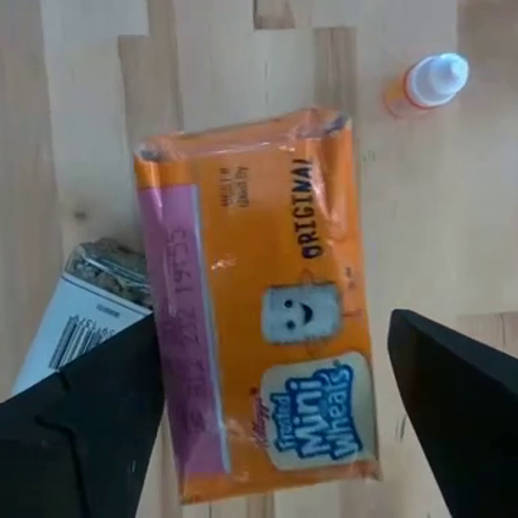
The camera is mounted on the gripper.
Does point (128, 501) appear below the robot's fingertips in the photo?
Yes.
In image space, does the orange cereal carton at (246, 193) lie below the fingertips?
No.
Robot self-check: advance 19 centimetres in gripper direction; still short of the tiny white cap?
no
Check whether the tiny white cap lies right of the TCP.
yes
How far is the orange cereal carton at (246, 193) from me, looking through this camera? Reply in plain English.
Approximately 8.2 centimetres.
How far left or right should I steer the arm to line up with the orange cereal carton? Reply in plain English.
It's 1.1 centimetres left.
